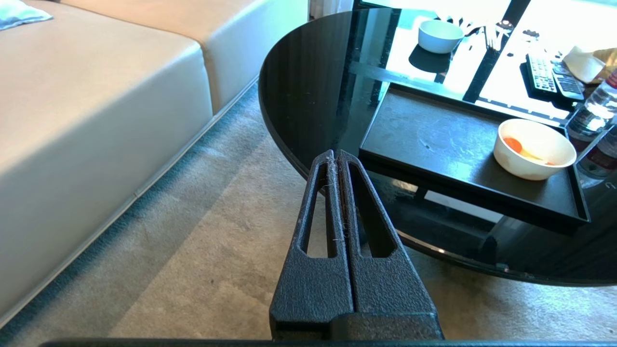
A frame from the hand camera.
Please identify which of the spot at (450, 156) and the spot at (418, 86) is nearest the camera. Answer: The spot at (450, 156)
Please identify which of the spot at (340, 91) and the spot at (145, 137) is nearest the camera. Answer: The spot at (340, 91)
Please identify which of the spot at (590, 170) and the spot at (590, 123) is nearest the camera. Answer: The spot at (590, 170)
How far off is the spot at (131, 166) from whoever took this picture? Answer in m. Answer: 0.781 m
